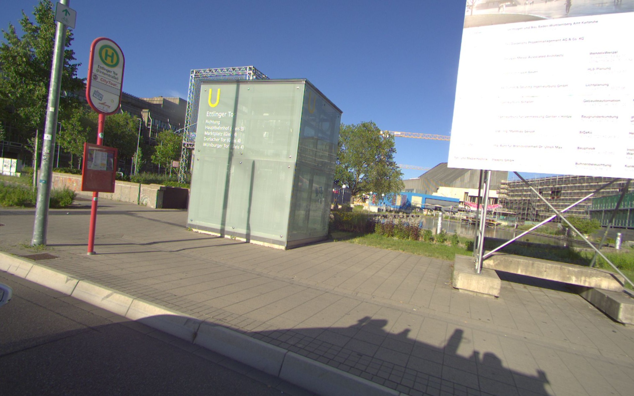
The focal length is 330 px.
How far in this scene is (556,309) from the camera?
18.7ft

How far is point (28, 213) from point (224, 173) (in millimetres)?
5956

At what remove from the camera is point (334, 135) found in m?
10.4

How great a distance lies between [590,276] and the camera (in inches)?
247

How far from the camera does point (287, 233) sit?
8.17 meters

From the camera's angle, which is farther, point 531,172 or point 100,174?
point 531,172

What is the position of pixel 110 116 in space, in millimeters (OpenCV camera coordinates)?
(-3517, -1479, 5522)

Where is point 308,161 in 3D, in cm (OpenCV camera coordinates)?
(-26, -118, 886)

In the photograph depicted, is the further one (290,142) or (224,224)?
(224,224)

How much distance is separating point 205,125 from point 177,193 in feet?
23.4

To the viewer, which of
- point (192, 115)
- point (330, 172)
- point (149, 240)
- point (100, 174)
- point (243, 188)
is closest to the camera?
point (100, 174)

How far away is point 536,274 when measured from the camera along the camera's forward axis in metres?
6.61

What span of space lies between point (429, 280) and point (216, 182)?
20.1 feet

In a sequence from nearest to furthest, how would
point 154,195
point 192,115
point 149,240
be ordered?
point 149,240 → point 154,195 → point 192,115

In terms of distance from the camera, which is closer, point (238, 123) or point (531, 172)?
point (531, 172)

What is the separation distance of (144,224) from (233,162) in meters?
3.48

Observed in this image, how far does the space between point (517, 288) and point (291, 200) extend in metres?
5.40

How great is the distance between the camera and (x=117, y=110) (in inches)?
220

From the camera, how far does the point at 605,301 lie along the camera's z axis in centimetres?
582

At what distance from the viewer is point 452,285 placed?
6530 millimetres

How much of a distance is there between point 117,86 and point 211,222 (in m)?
4.40

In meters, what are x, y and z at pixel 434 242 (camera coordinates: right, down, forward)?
(4.59, 1.37, 12.94)

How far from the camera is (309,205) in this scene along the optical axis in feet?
30.2
